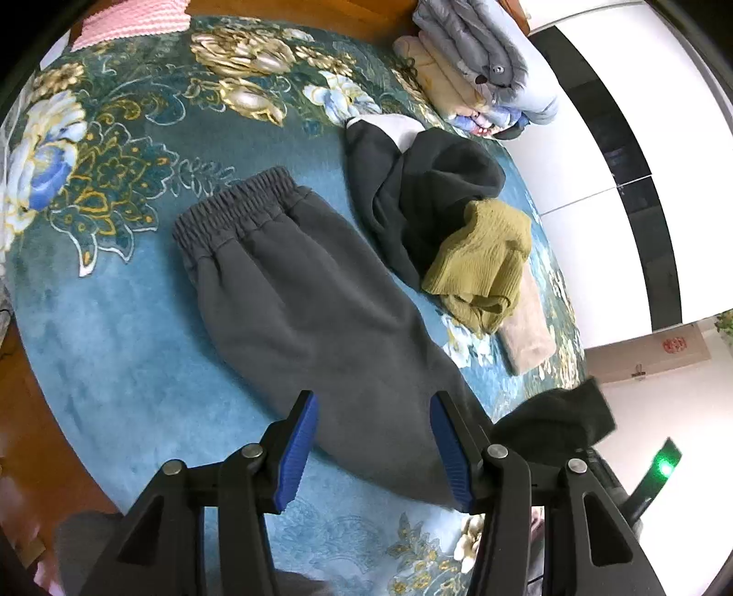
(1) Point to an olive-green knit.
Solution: x=481, y=261
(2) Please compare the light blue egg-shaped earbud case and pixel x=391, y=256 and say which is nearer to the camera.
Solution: I'd need a view that shows the light blue egg-shaped earbud case, and this one doesn't.
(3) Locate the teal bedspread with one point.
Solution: x=137, y=358
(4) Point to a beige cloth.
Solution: x=526, y=334
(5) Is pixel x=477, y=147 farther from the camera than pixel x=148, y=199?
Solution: yes
